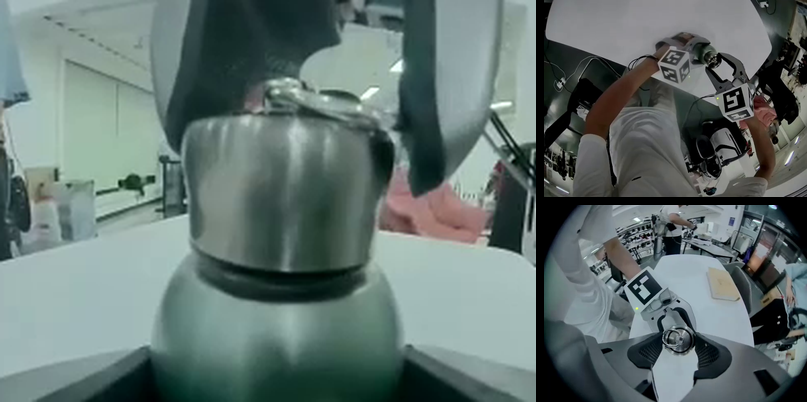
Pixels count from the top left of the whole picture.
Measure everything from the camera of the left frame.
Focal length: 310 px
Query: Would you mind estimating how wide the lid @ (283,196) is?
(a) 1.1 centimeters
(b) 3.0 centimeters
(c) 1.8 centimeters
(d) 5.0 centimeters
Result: d
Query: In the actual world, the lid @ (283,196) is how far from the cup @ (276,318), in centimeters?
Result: 2.9 centimeters
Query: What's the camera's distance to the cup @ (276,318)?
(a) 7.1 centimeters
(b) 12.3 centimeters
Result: a
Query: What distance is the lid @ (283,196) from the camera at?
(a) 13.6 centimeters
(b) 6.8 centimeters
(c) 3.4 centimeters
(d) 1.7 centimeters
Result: b
